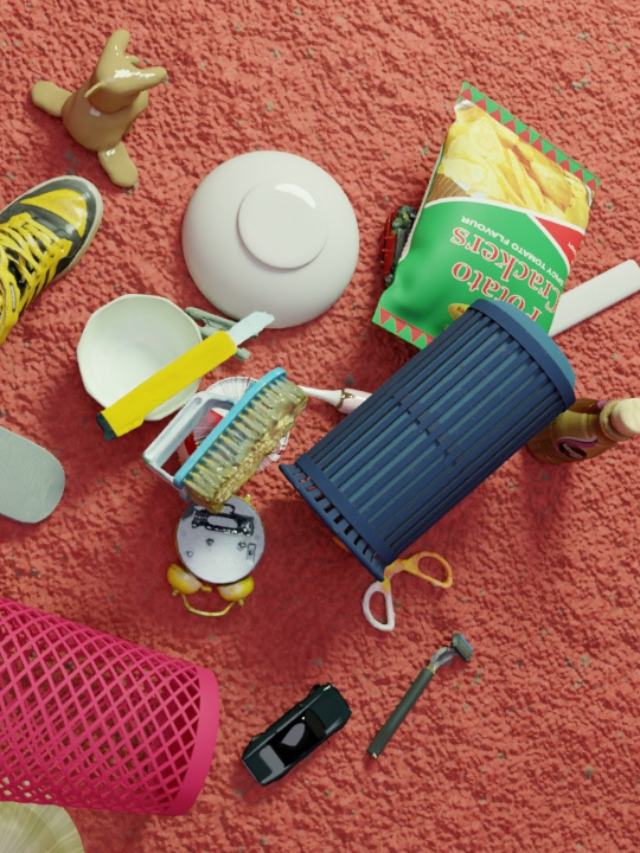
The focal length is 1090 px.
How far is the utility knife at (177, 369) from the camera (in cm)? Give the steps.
Edges: (102, 431), (270, 313)
True size across the view ≈ 18.4 cm
Apparent size = sqrt((270 - 102)^2 + (431 - 313)^2) = 205 px
Distance from the camera = focal length * true size / apparent size = 1090 * 18.4 / 205 = 97.8 cm
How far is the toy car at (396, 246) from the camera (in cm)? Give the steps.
Edges: (414, 208), (384, 286)
True size across the view ≈ 8.3 cm
Apparent size = sqrt((414 - 384)^2 + (286 - 208)^2) = 84 px
Distance from the camera = focal length * true size / apparent size = 1090 * 8.3 / 84 = 107.7 cm
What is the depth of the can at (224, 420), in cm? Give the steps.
Edges: (177, 470), (285, 378)
True size across the view ≈ 12.9 cm
Apparent size = sqrt((285 - 177)^2 + (470 - 378)^2) = 142 px
Distance from the camera = focal length * true size / apparent size = 1090 * 12.9 / 142 = 99.0 cm
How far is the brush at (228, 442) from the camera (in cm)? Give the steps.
Edges: (167, 483), (285, 371)
True size across the view ≈ 13.5 cm
Apparent size = sqrt((285 - 167)^2 + (483 - 371)^2) = 163 px
Distance from the camera = focal length * true size / apparent size = 1090 * 13.5 / 163 = 90.3 cm
